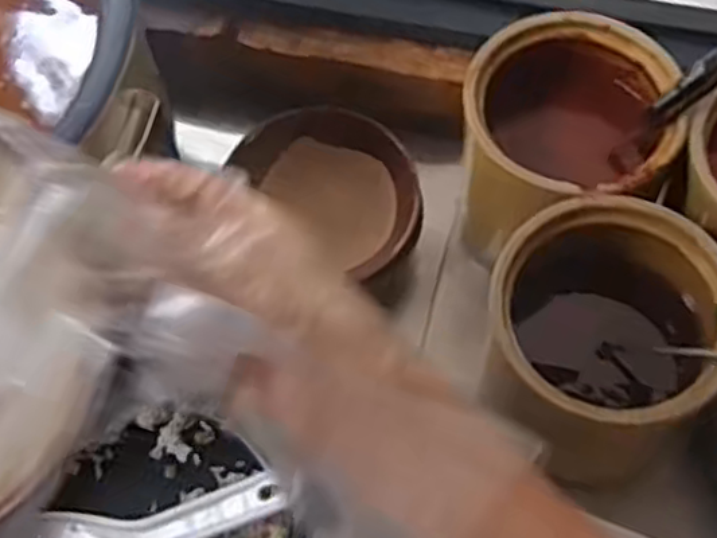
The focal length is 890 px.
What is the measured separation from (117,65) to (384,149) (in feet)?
0.80

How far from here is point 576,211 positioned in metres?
0.60

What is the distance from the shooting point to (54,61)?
2.331 feet

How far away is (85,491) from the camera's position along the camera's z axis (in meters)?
0.63

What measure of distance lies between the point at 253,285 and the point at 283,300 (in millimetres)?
13

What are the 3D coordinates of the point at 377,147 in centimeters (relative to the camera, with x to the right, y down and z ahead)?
(1.6, -10.4, 75.5)

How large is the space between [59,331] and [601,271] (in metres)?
0.47

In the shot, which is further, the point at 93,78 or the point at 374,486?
the point at 93,78

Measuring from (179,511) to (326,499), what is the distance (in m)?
0.28

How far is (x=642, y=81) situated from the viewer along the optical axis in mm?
684

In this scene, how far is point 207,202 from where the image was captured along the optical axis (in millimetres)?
386

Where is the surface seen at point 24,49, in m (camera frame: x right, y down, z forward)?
(-0.261, -0.172, 0.710)

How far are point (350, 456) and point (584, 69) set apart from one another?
0.56 meters

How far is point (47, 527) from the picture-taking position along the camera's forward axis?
604 mm

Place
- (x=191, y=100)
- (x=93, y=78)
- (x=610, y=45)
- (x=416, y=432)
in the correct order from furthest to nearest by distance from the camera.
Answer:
(x=191, y=100) > (x=610, y=45) > (x=93, y=78) > (x=416, y=432)

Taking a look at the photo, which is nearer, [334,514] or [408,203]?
[334,514]

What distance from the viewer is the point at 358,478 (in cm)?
32.3

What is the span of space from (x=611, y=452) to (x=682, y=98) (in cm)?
26.1

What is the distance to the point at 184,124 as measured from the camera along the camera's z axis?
84.4 centimetres

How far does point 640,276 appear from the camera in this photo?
0.65 meters

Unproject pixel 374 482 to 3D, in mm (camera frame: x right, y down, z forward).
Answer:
(6, 77, 322)

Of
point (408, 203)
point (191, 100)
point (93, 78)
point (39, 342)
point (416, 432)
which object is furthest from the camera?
point (191, 100)

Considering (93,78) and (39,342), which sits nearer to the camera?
(39,342)
